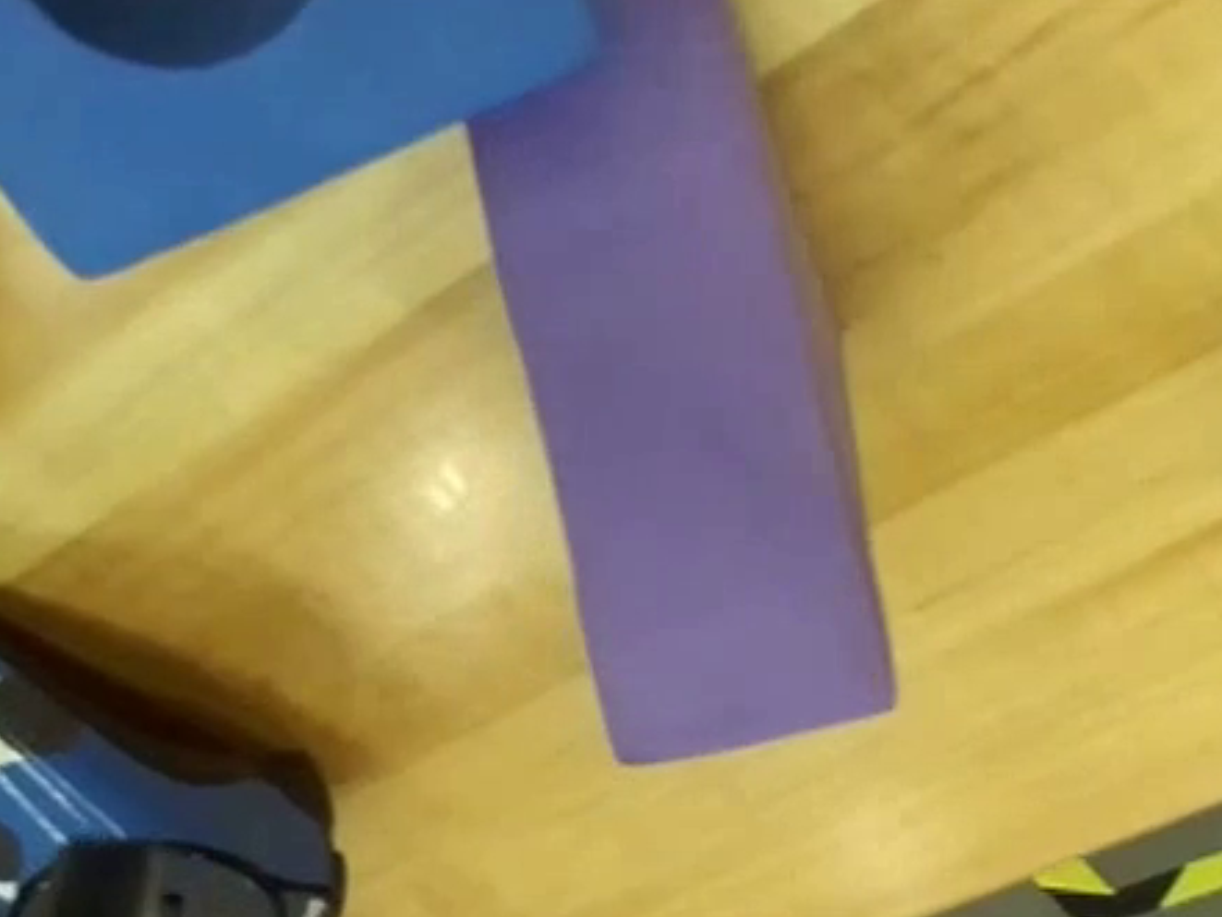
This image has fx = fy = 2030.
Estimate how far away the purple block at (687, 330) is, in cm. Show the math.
Physical span ~ 3.7 cm
Edge pixels: (528, 369), (822, 298)
Span in the image = sqrt((822 - 528)**2 + (369 - 298)**2) = 302 px
Distance from the camera = focal length * physical span / span in the image = 2030 * 3.7 / 302 = 24.9 cm
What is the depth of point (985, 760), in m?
0.357
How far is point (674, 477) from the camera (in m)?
0.254
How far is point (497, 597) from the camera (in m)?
0.347
